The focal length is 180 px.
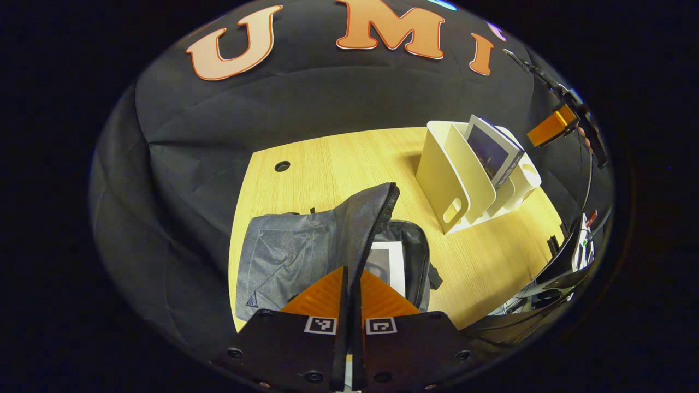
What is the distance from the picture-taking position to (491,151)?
28.5 cm

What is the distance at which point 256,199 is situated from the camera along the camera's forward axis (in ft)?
1.578

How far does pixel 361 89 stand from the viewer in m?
0.472

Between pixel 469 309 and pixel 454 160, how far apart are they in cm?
43.7

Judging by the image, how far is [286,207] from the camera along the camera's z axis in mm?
459

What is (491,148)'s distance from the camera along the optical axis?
0.918 ft

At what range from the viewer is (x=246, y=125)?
0.496 m

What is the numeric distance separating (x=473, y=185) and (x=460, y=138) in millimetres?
139

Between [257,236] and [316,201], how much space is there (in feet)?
0.616

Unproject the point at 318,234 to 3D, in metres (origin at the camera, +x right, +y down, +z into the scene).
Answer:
(-0.064, 0.081, 0.355)

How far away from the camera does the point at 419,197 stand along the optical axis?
0.454 meters

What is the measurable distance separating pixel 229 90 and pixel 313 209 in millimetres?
525

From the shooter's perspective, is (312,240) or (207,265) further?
(207,265)

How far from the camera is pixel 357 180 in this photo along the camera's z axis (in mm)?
502

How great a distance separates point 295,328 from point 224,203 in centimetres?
83.9

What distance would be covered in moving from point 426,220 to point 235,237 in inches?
20.22

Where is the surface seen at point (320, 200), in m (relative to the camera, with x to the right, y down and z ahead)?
(-0.075, 0.000, 0.466)

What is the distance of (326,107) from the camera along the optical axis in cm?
51.8

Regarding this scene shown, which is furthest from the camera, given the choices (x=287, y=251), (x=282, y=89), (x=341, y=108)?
(x=341, y=108)

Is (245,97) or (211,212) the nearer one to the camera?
(245,97)

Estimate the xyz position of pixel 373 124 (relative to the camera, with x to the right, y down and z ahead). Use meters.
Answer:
(0.098, -0.345, 0.629)

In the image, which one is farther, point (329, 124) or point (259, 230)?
point (329, 124)

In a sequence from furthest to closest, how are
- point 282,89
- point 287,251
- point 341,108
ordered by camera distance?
point 341,108, point 282,89, point 287,251
